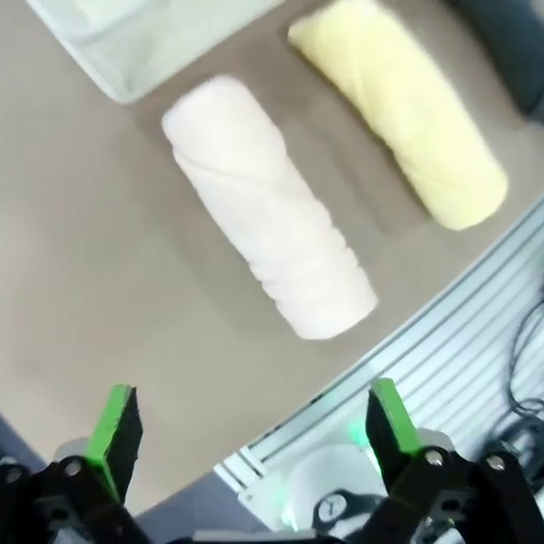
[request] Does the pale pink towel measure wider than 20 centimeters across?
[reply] No.
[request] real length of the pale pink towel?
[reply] around 21 centimeters
